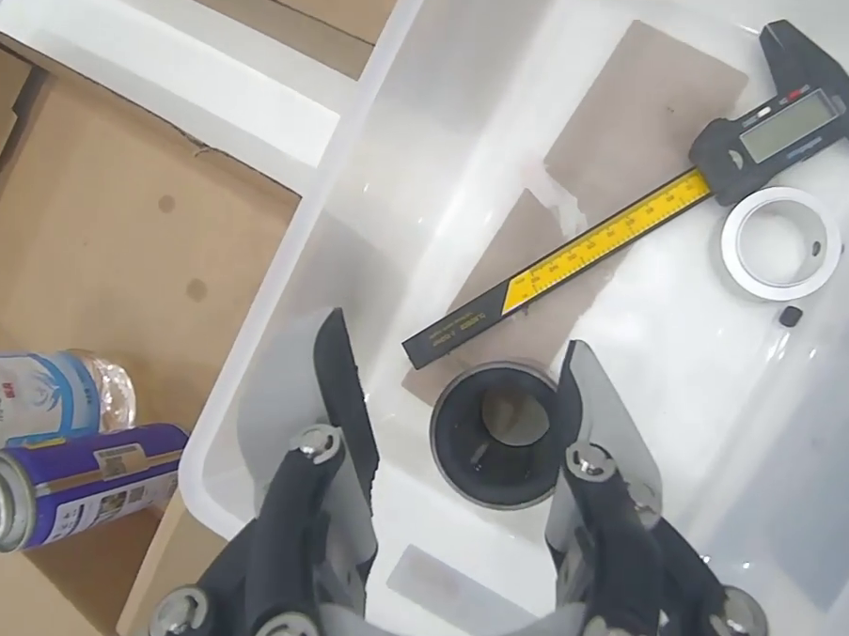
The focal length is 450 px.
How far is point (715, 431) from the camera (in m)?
0.202
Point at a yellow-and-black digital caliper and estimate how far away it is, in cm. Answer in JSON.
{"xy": [609, 230], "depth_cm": 20.6}
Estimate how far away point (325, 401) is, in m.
0.105
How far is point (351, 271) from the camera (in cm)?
18.2
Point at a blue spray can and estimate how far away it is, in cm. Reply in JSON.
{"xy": [65, 475], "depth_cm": 18.3}
